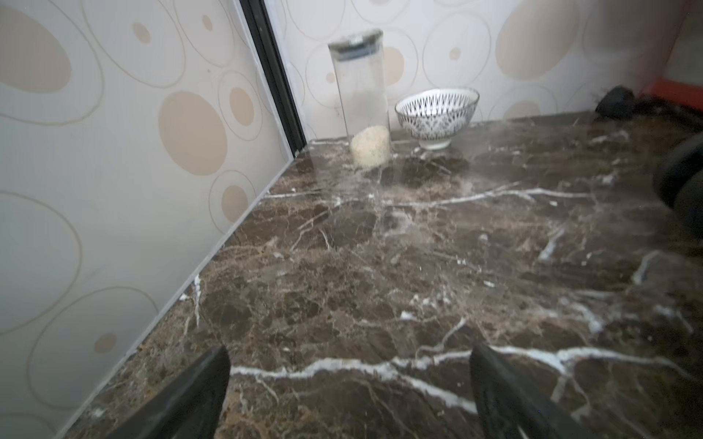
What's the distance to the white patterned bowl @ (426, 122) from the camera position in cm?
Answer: approx. 32.3 cm
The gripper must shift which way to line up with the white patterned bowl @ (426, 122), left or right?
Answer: right
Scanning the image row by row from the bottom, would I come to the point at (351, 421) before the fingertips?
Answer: yes
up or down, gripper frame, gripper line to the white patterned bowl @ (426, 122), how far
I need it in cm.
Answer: 4.8 cm up
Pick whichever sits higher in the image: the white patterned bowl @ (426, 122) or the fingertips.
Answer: the white patterned bowl @ (426, 122)
